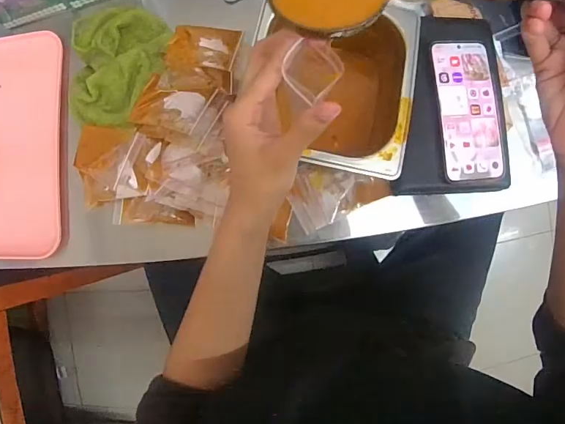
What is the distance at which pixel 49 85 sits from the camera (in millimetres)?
507

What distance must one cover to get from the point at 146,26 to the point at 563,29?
47.0cm

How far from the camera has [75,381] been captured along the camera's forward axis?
1332 mm

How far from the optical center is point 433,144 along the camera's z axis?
484 millimetres

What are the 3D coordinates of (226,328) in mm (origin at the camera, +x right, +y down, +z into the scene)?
(-47, 103, 382)

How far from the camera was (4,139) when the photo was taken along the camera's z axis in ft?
1.646

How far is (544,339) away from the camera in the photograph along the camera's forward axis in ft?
1.216

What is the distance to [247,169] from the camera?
0.324m

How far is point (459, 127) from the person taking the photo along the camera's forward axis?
1.546ft

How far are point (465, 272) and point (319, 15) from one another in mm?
566

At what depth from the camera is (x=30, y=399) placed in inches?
43.46

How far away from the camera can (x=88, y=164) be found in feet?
1.621

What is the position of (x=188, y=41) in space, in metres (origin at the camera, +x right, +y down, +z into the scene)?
(-0.112, -0.204, 0.504)

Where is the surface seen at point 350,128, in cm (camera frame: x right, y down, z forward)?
(8.0, -9.6, 51.4)
